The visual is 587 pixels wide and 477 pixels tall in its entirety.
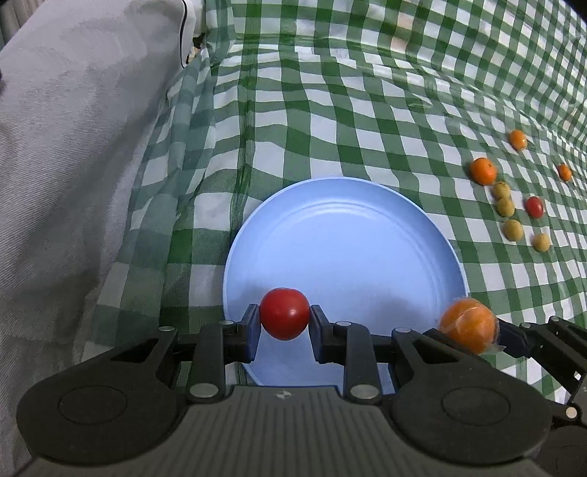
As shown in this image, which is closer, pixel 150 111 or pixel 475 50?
pixel 150 111

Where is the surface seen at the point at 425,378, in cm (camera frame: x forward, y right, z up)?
(6.0, 3.7, -3.6)

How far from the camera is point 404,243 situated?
0.748 feet

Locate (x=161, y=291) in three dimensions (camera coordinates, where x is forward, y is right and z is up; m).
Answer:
(0.171, -0.085, -0.031)

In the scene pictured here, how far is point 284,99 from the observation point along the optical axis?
292 mm

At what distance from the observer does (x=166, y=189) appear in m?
0.203

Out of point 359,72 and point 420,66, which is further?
point 420,66

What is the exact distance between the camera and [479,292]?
223mm

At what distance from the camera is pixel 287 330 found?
0.137 metres

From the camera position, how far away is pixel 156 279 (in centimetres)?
17.1

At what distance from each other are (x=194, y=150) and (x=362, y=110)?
0.217 m

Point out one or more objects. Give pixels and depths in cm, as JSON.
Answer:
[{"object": "light blue plate", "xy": [349, 239], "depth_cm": 22.6}, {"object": "red tomato", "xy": [284, 314], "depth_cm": 13.7}]

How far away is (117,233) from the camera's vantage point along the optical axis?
0.204m

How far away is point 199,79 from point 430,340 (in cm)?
36.1

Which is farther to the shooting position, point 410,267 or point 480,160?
point 480,160

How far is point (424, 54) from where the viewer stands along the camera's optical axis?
0.393 m

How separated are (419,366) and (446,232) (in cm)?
23.1

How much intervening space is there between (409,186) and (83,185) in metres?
0.306
